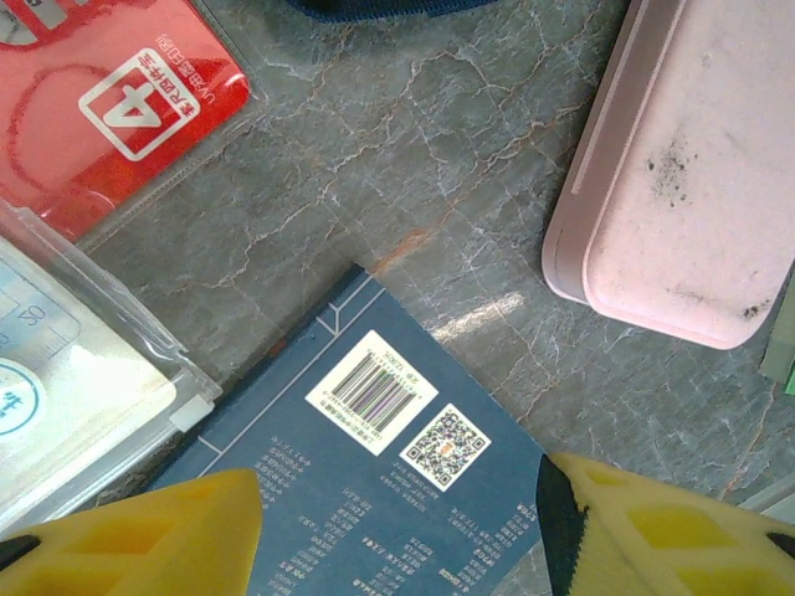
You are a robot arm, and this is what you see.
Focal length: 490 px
To tow the red packet at (x=117, y=86) toward the nearer side edge of the picture, do you pull it left?
a) no b) yes
b
When the gripper slides sideways to push the red packet at (x=117, y=86), which side of the gripper trails, right or left, from the camera's view?
a) right b) left
a
If every pixel's y were replaced by height minus y, which side would the pink pencil case at (x=672, y=230) land on, left or right?
a) left b) right
b
